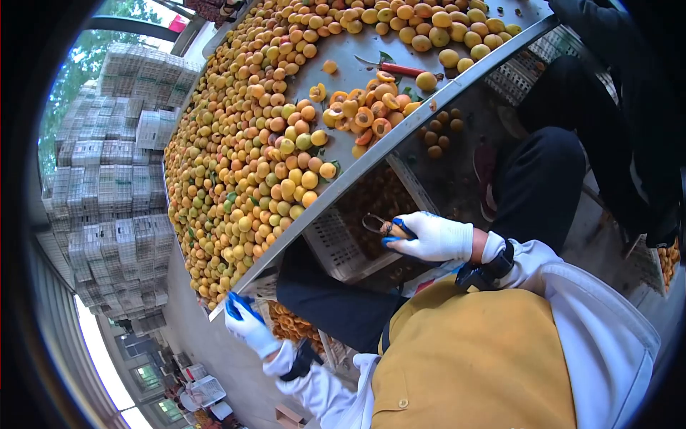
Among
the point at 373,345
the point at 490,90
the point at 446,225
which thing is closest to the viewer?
the point at 446,225

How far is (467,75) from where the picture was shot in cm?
29.1

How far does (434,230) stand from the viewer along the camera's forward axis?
30.0cm

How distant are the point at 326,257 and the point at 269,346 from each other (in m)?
0.383

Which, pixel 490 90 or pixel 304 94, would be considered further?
pixel 490 90

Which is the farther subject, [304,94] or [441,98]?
[304,94]

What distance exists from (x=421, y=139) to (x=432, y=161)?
0.089 metres

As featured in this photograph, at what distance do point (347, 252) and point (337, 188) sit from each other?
42.2 cm

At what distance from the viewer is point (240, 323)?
1.042 ft

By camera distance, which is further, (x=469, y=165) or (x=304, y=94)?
(x=469, y=165)

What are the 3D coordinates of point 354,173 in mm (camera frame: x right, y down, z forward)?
(-12, -78, 393)

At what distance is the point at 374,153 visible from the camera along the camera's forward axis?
0.377 metres

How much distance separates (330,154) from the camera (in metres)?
0.478

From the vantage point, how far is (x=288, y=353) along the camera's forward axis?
0.331 m

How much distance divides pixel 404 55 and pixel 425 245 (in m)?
0.401

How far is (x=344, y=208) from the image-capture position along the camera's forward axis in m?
0.880

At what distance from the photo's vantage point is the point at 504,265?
10.31 inches

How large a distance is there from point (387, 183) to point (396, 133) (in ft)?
1.361

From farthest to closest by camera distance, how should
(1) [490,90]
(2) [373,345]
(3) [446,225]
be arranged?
(1) [490,90], (2) [373,345], (3) [446,225]

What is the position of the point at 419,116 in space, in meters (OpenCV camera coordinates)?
(0.101, -0.170, 0.338)

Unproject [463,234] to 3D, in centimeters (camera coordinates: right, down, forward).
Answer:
(14.3, 2.5, 28.2)

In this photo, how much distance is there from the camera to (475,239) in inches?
10.94

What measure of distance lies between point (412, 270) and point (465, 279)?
0.583 metres
